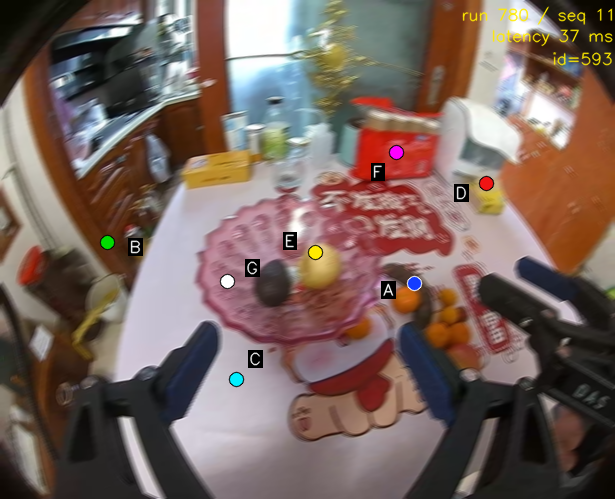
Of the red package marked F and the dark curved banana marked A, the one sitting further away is the red package.
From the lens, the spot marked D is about 55 cm away.
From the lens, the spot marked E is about 34 cm away.
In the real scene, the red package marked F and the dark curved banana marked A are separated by 38 cm, point to point.
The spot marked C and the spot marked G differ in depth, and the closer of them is the spot marked C.
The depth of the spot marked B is 91 cm.
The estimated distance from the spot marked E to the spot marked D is 64 cm.
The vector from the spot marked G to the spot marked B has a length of 108 cm.
